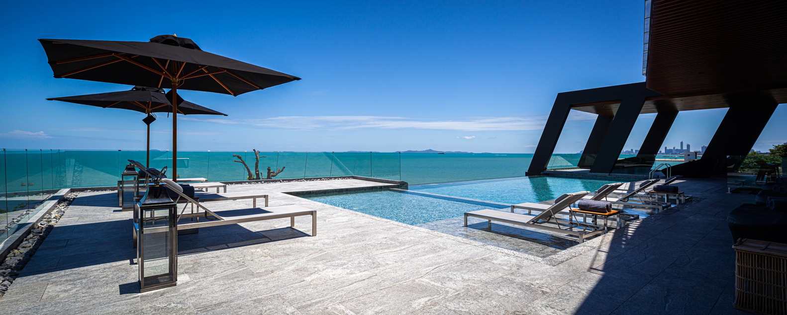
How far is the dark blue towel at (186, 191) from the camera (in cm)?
452.3
